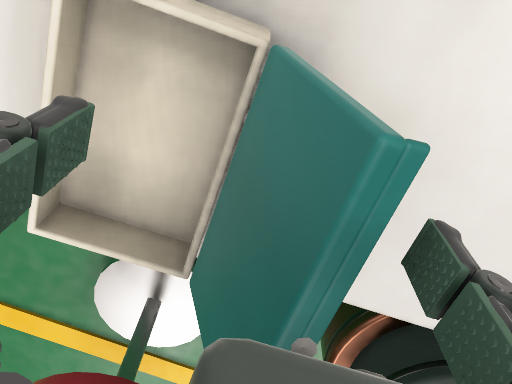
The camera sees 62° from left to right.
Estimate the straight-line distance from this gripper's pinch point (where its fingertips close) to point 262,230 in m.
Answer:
0.018

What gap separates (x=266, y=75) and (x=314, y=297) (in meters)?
0.103

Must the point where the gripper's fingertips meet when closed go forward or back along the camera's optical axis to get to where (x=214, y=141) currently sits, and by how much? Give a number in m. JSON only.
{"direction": "forward", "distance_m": 0.082}

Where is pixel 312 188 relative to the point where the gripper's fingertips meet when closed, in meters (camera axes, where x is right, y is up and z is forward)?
(0.018, 0.000, -0.028)

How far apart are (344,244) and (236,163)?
93mm

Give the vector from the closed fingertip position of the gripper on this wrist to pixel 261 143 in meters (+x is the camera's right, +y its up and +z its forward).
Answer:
(0.001, 0.020, 0.016)

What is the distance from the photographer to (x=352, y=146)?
5.01 inches

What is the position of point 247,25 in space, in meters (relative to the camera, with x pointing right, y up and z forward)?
(-0.004, 0.084, 0.214)

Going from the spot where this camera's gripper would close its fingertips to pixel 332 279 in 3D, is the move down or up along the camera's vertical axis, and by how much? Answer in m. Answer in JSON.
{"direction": "down", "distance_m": 0.031}

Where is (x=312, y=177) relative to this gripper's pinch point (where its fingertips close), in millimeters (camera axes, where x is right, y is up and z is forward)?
(18, 4, -27)

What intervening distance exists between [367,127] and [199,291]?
152 mm

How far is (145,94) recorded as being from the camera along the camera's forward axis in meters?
0.243

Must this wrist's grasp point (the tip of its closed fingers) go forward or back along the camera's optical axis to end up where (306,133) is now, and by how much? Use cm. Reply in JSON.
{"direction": "back", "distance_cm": 1.9}

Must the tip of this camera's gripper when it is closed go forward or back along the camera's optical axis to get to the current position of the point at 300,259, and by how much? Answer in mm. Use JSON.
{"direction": "back", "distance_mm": 27}

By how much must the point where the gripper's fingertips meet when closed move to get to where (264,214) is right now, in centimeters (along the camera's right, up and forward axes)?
(0.2, -1.1, 0.3)

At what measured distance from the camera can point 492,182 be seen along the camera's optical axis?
275 mm

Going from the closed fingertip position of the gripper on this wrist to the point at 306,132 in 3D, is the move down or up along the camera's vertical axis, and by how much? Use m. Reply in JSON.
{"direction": "up", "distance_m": 0.020}

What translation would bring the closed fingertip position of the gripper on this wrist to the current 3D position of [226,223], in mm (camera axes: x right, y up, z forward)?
(-16, -17, 42)

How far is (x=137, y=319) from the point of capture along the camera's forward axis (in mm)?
1307

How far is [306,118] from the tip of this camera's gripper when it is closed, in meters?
0.035
